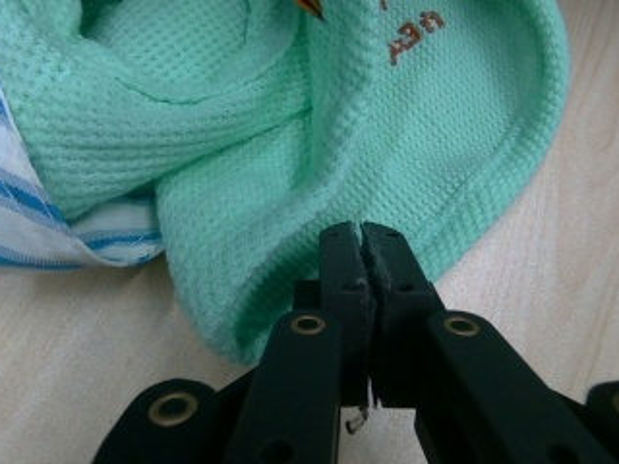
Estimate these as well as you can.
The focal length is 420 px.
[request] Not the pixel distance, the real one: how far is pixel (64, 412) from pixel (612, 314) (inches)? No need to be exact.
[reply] 6
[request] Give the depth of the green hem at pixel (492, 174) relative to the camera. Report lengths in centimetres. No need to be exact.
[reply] 13
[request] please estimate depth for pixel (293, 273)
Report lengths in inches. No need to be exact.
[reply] 3
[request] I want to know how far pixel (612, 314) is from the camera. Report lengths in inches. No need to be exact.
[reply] 5
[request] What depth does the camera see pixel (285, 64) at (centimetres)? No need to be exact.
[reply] 11
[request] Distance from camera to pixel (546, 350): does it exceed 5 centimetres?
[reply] Yep.
